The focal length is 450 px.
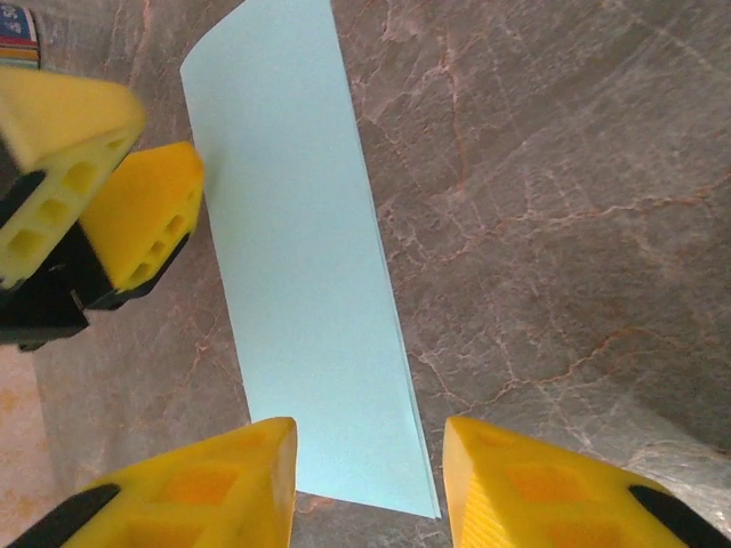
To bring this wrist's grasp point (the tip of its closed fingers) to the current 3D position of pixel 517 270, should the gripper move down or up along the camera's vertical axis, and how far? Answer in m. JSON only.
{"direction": "up", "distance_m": 0.035}

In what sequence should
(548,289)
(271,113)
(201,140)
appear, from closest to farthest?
(548,289), (271,113), (201,140)

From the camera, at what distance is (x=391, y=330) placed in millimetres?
148

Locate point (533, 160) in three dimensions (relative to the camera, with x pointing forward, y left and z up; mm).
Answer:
(110, -40, 27)

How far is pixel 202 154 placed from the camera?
0.21m

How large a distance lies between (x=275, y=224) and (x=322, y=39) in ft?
0.23

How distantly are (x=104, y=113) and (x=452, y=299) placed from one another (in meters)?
0.12

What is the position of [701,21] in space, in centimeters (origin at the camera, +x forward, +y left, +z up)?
(8.5, -6.4, 4.8)

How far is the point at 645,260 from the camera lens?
9.6 cm

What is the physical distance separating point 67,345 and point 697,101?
0.50 meters

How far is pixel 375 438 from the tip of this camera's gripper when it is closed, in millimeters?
70

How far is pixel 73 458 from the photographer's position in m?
0.47

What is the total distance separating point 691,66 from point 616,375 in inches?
2.62

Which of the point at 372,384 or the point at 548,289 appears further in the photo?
the point at 372,384

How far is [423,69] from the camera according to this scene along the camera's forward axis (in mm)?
128

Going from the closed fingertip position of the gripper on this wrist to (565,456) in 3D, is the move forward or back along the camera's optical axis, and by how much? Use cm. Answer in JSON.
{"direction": "back", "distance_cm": 2.1}

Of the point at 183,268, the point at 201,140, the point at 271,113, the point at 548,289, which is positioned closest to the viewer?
the point at 548,289

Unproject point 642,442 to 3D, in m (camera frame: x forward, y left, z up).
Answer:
(0.101, -0.062, -0.039)

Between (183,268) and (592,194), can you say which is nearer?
(592,194)

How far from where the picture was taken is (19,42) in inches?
14.14

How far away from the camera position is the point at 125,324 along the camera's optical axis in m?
0.31

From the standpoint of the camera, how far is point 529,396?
11.8 centimetres

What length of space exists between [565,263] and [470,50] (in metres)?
0.06

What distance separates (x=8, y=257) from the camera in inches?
5.05

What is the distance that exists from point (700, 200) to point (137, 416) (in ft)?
1.15

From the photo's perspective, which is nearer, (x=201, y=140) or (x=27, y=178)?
(x=27, y=178)

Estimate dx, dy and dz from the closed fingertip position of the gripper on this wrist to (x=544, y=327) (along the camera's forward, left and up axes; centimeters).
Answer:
(2.0, -4.4, 2.1)
